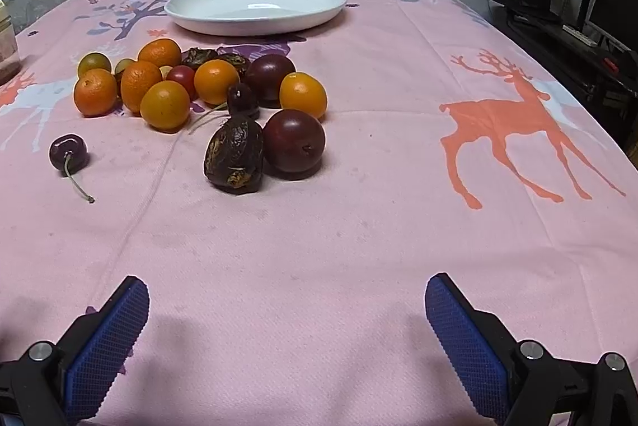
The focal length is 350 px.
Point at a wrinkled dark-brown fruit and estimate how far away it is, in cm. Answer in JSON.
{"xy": [231, 165], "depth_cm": 18.8}
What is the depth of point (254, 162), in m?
0.191
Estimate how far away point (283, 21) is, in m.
0.352
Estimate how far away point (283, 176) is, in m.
0.211
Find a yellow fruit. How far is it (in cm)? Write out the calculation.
Pixel: (167, 101)
Opposite edges: (150, 125), (182, 86)
Size in the image = √((182 - 150)² + (125 - 86)²) = 50 px
True size ≈ 3.7 cm
Distance = focal length × true size / size in the image = 350 × 3.7 / 50 = 25.9 cm
